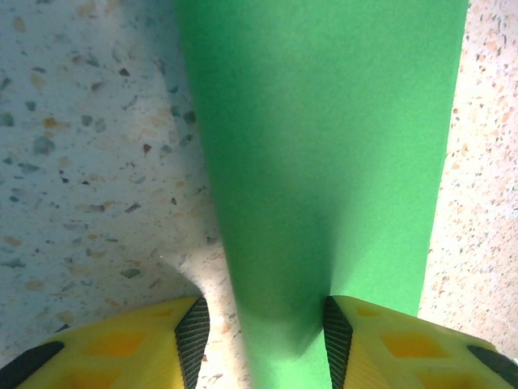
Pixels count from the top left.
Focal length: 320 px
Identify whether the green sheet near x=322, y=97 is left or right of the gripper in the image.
Right.
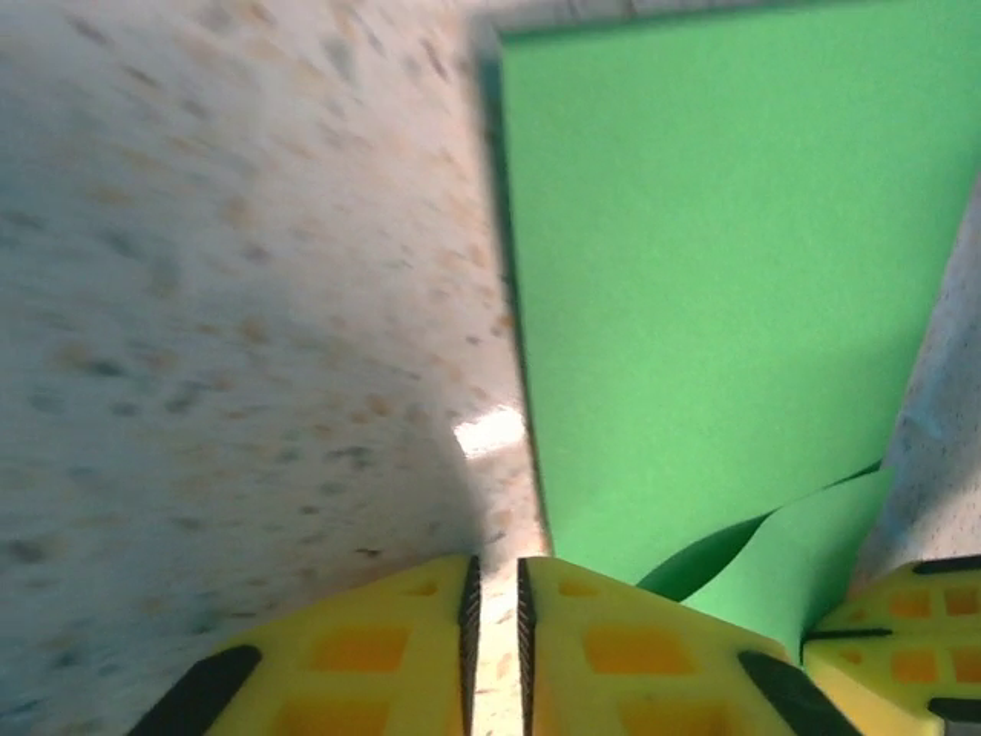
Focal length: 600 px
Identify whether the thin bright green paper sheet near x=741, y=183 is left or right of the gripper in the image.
Right.
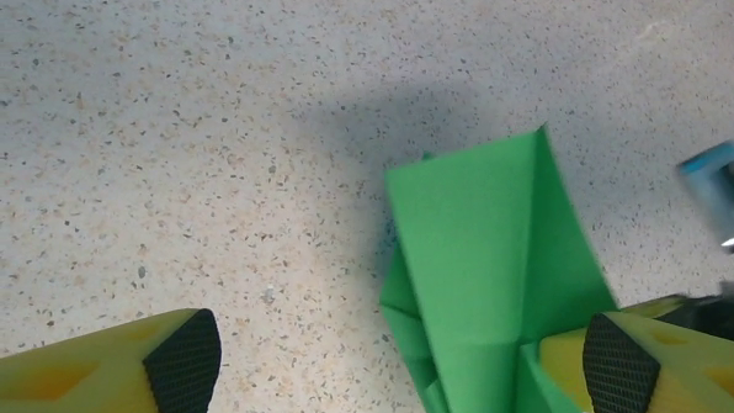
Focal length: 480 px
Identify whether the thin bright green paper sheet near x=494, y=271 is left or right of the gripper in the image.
Right.
